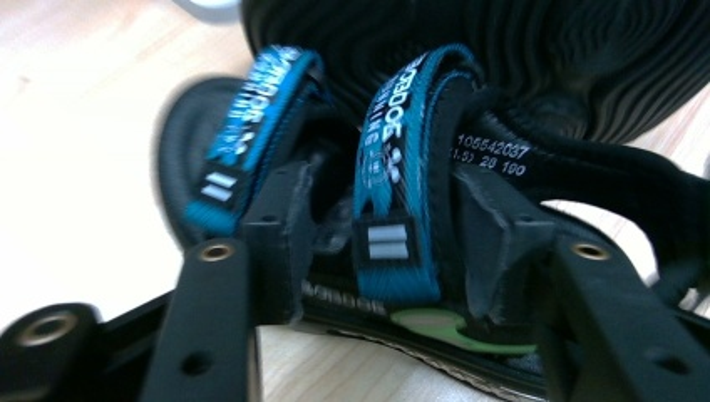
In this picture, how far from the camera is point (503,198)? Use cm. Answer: 8.3cm
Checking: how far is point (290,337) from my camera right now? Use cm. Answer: 14.5cm
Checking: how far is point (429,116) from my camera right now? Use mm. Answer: 104mm
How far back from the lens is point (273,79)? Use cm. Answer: 12.6cm
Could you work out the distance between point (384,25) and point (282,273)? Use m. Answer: 0.096m
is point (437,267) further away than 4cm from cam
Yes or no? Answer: Yes
